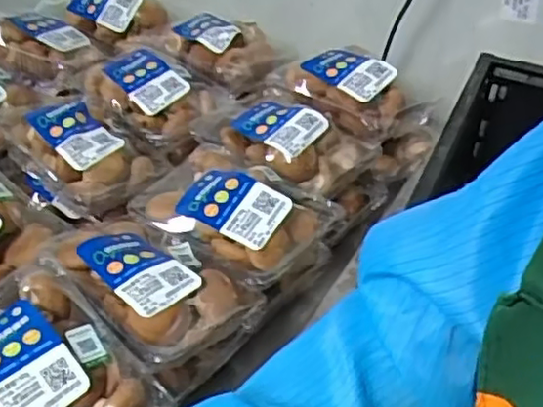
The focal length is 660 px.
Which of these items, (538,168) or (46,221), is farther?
(46,221)

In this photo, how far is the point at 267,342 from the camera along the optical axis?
704mm

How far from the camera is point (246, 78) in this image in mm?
868

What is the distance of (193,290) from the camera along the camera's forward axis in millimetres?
541

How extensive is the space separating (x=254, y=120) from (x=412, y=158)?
22.9 centimetres

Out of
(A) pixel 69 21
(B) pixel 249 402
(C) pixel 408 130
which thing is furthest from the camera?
(A) pixel 69 21

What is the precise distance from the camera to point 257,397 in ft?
1.08

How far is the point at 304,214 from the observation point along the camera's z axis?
2.087 ft

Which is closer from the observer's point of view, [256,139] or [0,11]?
[256,139]

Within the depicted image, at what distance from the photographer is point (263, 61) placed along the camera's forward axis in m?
0.90

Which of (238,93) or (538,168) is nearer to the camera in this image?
(538,168)

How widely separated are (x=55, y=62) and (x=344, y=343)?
2.148ft

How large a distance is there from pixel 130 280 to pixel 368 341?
0.26 metres

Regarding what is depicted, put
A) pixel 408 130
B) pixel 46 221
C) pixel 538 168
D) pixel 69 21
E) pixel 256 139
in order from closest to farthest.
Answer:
1. pixel 538 168
2. pixel 46 221
3. pixel 256 139
4. pixel 408 130
5. pixel 69 21

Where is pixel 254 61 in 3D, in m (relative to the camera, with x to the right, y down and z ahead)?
(-0.023, -0.188, 0.881)

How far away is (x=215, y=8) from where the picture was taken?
1358 millimetres

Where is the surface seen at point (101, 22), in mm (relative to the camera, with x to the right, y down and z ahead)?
(-249, -264, 970)

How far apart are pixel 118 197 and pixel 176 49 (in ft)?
0.95

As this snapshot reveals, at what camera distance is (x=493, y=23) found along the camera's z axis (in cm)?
96.0

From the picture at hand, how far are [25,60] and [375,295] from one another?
69.7 cm

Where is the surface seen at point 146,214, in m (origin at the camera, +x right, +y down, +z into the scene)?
(-0.122, 0.010, 0.642)

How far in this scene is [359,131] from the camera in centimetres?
77.5

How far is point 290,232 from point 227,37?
36.6cm
